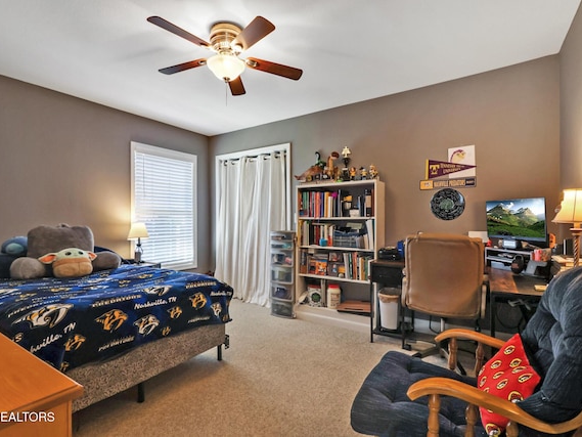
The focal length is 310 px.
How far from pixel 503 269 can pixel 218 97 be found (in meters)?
3.32

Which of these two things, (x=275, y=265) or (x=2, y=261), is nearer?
(x=2, y=261)

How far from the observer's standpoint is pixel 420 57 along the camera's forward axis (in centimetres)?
266

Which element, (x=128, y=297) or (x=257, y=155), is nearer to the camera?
(x=128, y=297)

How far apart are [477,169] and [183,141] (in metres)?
3.92

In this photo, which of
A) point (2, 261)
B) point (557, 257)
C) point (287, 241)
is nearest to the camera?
point (557, 257)

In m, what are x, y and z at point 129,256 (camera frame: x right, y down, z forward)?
(-2.10, 0.49, 4.02)

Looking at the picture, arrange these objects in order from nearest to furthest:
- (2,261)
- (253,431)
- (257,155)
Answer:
1. (253,431)
2. (2,261)
3. (257,155)

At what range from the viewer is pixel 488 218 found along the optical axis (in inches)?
113

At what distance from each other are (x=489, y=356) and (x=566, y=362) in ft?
7.02

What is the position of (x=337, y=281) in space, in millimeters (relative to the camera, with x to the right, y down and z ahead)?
(572, 788, 3851)

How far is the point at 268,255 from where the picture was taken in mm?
4420

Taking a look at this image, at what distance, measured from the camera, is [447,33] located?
2314 mm

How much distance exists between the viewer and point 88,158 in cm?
363

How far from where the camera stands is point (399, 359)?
162 centimetres

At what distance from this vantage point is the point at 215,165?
5056 millimetres

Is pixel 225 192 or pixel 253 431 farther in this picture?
pixel 225 192

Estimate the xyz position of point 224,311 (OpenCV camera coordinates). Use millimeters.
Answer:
(-567, 793, 2634)

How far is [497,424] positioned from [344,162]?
10.1 ft

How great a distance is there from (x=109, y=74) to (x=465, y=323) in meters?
4.20

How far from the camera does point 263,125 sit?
449 cm

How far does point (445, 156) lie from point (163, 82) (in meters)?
2.96

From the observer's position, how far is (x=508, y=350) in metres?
1.36
